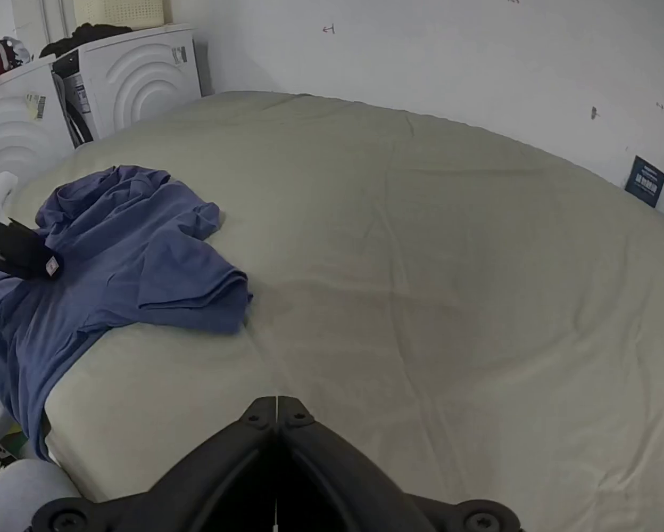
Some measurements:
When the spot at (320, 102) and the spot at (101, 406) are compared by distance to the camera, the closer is the spot at (101, 406).
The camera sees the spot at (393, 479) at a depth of 0.171 m.
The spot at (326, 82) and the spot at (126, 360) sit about 1.181 m from each other.
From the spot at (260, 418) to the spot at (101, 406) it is 0.195 m.
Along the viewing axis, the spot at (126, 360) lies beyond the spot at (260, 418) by 0.125 m.
